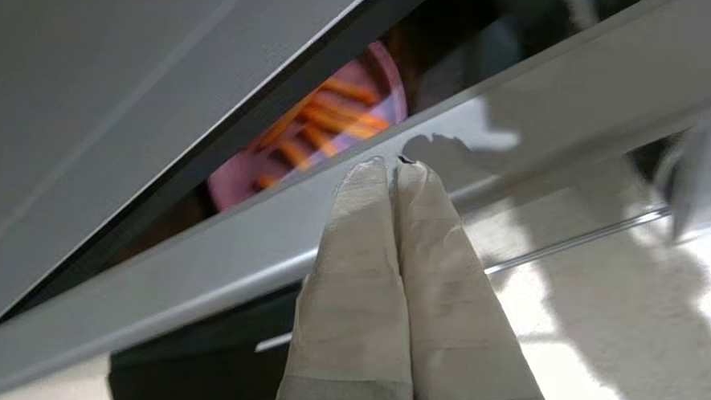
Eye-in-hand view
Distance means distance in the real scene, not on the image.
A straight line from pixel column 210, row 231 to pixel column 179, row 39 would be 84 mm long.
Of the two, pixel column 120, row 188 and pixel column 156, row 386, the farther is pixel column 156, row 386.
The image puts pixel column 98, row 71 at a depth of 246 mm.
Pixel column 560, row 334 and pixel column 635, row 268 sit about 73 mm from each other.
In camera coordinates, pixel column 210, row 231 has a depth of 196 mm.
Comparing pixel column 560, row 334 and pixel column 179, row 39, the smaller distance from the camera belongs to pixel column 179, row 39.
